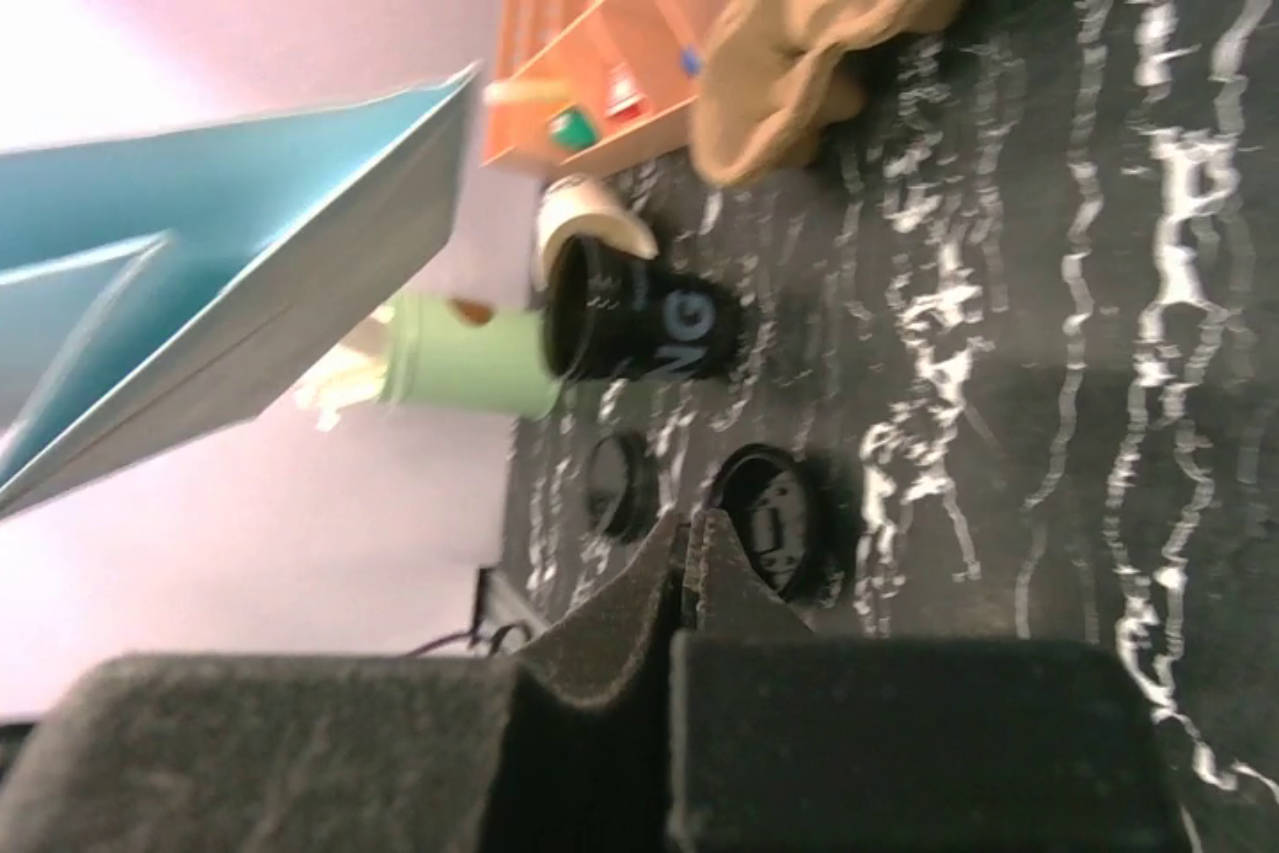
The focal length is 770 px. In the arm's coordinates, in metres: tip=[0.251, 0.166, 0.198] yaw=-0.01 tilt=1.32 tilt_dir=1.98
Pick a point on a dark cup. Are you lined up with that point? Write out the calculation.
Dark cup: at (643, 320)
Spot straight below the gripper: (1188, 550)
Gap right in the picture ≈ -0.238 m
Gap up in the picture ≈ 0.139 m
Picture right, in the arm's axes = (cos(yaw), sin(yaw)) = (cos(-0.01), sin(-0.01)) = (1.000, -0.010)
Picture up, in the arm's axes = (-sin(yaw), cos(yaw)) = (0.010, 1.000)
Move = gap right · picture right + gap up · picture up = -0.238 · (1.000, -0.010) + 0.139 · (0.010, 1.000) = (-0.237, 0.141) m
New position = tip + move = (0.251, 0.166) + (-0.237, 0.141) = (0.014, 0.307) m
Length of the move = √((-0.237)² + 0.141²) = 0.276 m
Lined up (within 0.02 m)? 0.276 ≥ 0.02, so no
